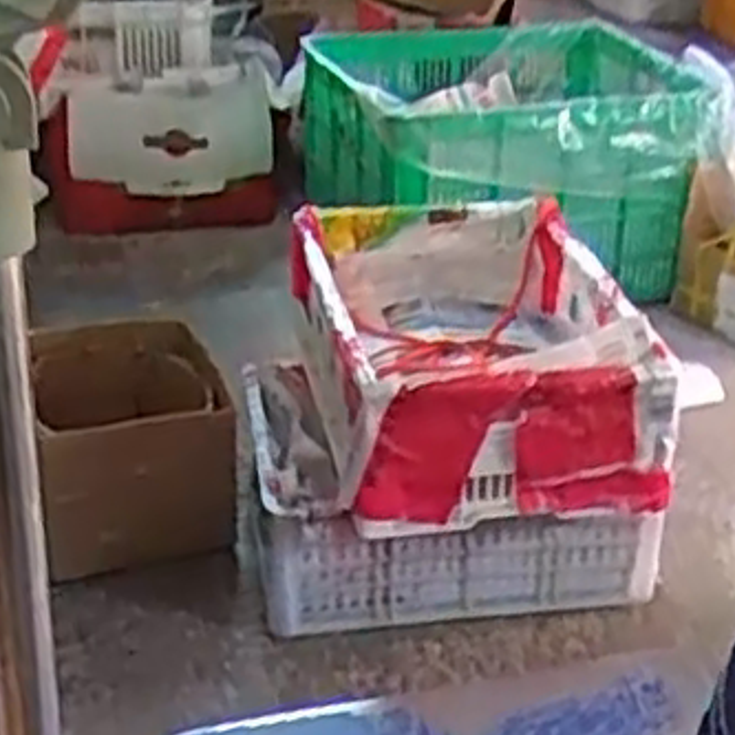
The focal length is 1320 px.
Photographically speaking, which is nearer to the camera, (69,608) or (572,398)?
(572,398)

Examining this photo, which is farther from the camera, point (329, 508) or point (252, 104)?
point (252, 104)

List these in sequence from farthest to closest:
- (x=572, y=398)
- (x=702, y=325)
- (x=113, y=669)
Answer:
(x=702, y=325), (x=113, y=669), (x=572, y=398)

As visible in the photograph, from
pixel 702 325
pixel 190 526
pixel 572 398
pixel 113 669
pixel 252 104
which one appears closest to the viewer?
pixel 572 398

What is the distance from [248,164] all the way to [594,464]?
60.65 inches

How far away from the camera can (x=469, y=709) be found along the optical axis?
120.5 centimetres

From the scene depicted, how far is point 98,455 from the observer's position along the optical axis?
1520 millimetres

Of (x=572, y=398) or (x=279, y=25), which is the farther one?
(x=279, y=25)

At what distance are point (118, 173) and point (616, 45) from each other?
985 mm

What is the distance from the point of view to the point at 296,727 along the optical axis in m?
1.179

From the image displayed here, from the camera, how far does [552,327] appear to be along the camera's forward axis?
1572 millimetres

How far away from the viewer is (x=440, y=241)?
1.676 m

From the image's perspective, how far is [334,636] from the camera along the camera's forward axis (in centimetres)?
148.2

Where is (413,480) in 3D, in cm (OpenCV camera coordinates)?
(4.6, 11.2, 131.3)

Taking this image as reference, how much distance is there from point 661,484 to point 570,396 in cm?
18.2

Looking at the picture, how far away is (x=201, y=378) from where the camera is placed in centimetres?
182.0

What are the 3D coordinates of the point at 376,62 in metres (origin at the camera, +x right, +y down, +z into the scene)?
(0.015, -0.514, 2.224)

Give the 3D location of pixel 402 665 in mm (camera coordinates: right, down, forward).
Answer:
(39, 325, 1440)

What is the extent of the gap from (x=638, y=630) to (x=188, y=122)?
1515mm

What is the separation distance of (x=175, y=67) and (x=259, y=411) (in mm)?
1218

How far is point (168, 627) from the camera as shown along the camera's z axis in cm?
149.6

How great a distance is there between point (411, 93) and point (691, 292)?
0.582 metres

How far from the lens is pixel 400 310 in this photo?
161.7 cm
